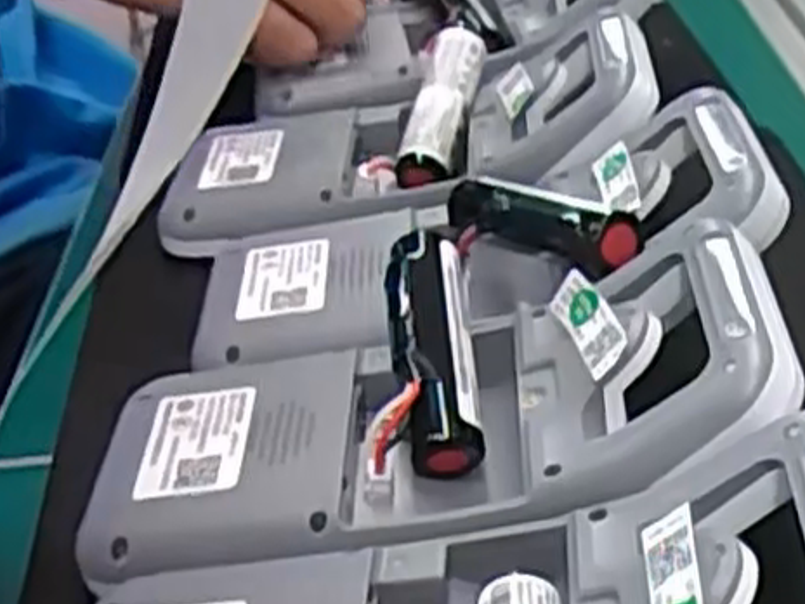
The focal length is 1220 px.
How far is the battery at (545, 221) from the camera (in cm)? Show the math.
Edge pixels: (447, 201), (639, 252)
Actual size ≈ 5.6 cm
Apparent size = √((639 - 447)² + (252 - 201)²) = 199 px
Depth = focal length · actual size / apparent size = 1220 · 5.6 / 199 = 34.3 cm
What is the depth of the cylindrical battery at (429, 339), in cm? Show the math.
Edge pixels: (417, 228), (447, 480)
Actual size ≈ 6.5 cm
Apparent size = √((447 - 417)² + (480 - 228)²) = 254 px
Depth = focal length · actual size / apparent size = 1220 · 6.5 / 254 = 31.2 cm
